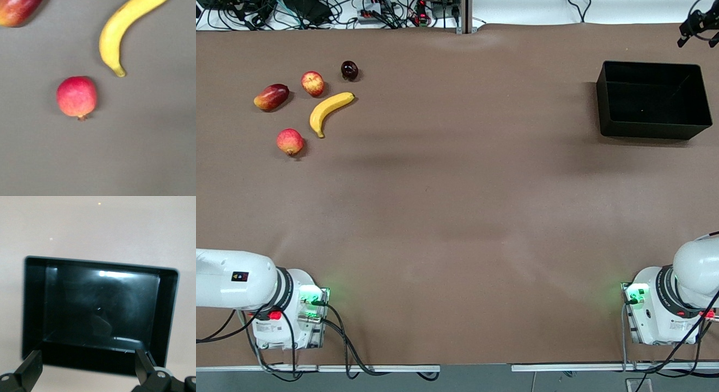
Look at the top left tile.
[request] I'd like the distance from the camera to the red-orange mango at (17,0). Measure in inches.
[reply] 21.8 inches
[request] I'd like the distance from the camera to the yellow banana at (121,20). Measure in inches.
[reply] 22.4 inches
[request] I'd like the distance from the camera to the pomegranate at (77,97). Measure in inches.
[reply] 22.6 inches
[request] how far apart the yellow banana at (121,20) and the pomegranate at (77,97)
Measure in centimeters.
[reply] 16.3 centimeters
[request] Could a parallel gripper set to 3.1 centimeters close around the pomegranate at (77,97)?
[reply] No
